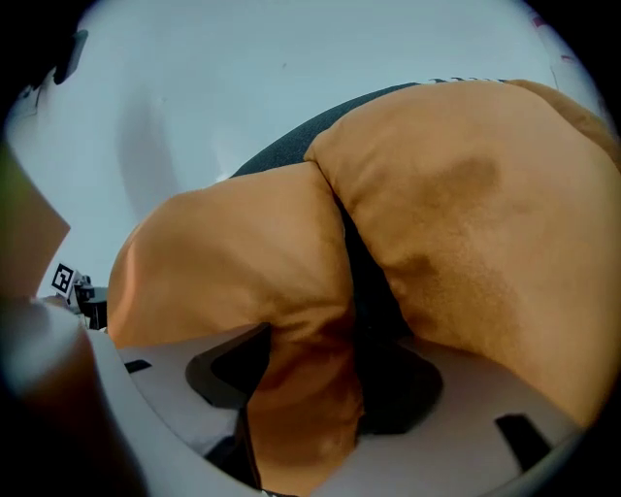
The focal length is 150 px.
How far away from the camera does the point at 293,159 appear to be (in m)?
0.191

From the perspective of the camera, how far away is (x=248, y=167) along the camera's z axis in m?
0.217

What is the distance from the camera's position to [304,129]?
18.3 centimetres
